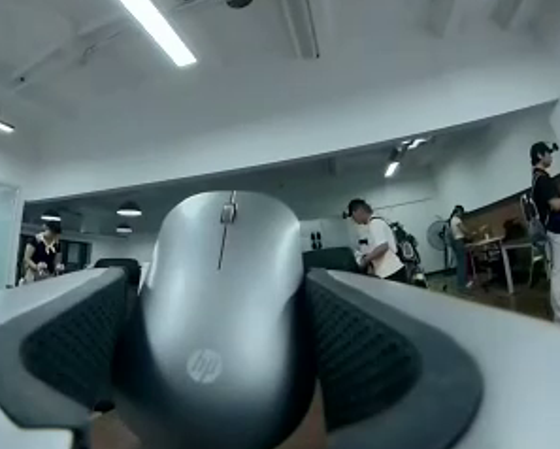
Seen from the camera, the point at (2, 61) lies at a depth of 236 cm.
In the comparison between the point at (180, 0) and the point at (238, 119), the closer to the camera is the point at (180, 0).
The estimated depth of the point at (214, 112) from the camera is 345 cm.
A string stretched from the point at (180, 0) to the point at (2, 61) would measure 295 cm.
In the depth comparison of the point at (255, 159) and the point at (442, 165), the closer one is the point at (255, 159).
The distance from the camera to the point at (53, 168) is 403 cm.
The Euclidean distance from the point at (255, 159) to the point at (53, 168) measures 378 cm.
